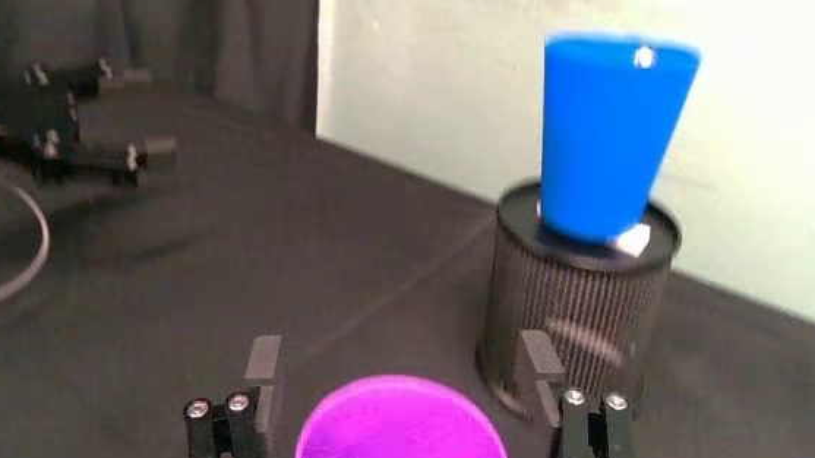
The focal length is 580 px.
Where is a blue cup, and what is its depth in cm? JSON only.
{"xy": [616, 89], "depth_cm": 22.2}
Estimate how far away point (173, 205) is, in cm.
48.7
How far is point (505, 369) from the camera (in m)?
0.292
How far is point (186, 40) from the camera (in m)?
0.876
